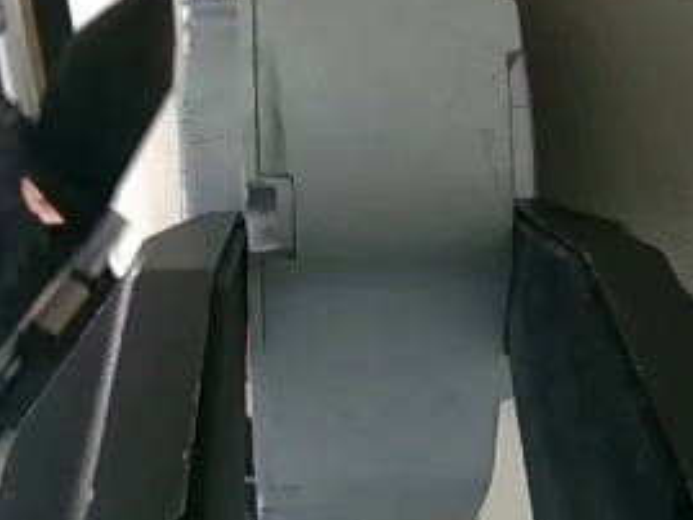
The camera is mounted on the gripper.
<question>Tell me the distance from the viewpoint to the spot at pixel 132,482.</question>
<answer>64 mm</answer>
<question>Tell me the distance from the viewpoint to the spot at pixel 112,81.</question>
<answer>206 mm</answer>
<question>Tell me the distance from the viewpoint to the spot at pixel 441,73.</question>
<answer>94 mm</answer>
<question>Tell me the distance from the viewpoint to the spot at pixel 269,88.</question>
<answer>92 mm</answer>
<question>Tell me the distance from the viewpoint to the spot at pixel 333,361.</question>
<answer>100 mm</answer>
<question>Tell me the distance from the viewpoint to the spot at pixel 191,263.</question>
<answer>81 mm</answer>
